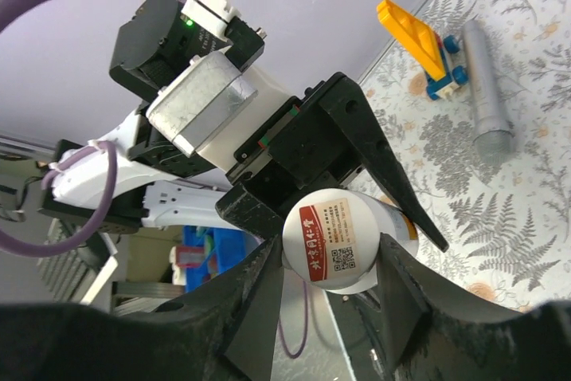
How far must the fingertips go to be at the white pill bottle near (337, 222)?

roughly 0.018 m

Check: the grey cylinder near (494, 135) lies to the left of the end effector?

no

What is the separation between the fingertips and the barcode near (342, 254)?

roughly 0.019 m

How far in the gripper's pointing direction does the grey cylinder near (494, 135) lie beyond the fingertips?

roughly 0.251 m

